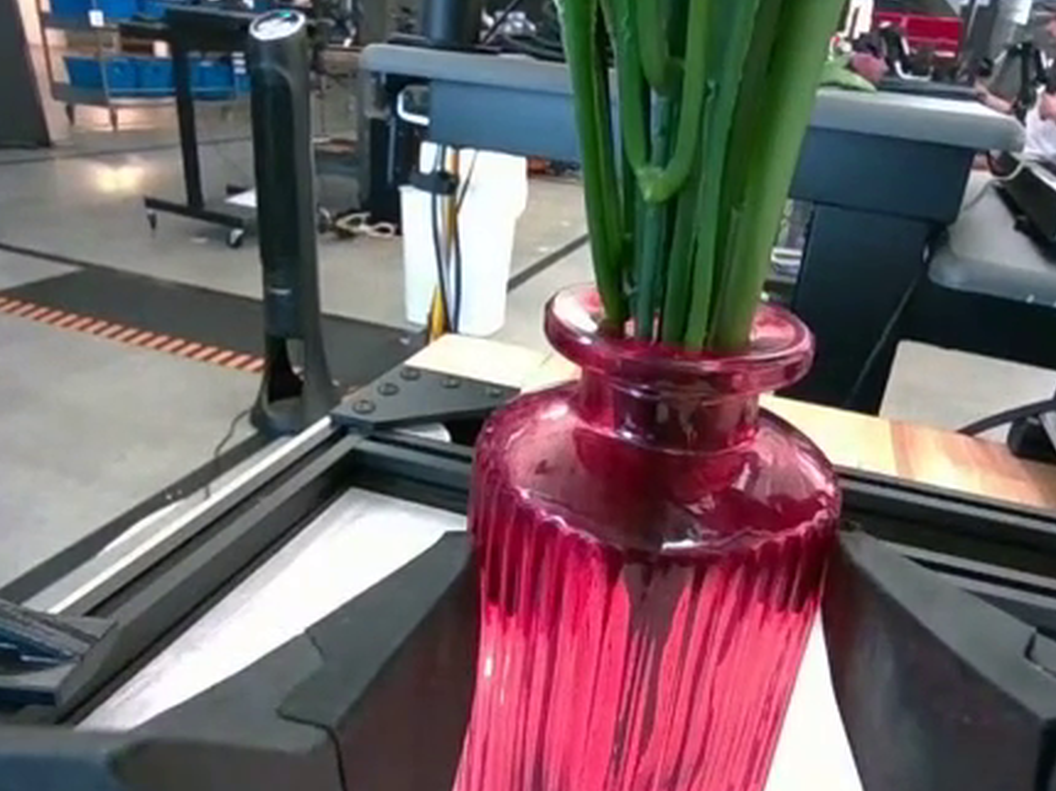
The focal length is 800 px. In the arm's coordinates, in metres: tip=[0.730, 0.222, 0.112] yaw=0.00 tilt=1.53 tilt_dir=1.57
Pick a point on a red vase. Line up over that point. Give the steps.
Red vase: pixel (652, 603)
Spot straight below the gripper: (645, 566)
Gap right in the picture ≈ 0.000 m
Gap up in the picture ≈ -0.014 m
Picture right, in the arm's axes = (cos(yaw), sin(yaw)) = (cos(0.00), sin(0.00)) = (1.000, 0.000)
Picture up, in the arm's axes = (-sin(yaw), cos(yaw)) = (0.000, 1.000)
Move = gap right × picture right + gap up × picture up = 0.000 × (1.000, 0.000) + (-0.014) × (0.000, 1.000) = (0.000, -0.014) m
Target = tip + move = (0.730, 0.222) + (0.000, -0.014) = (0.730, 0.208) m
Length of the move = √(0.000² + (-0.014)²) = 0.014 m
Lined up to begin with (within 0.02 m)? 0.014 < 0.02, so yes
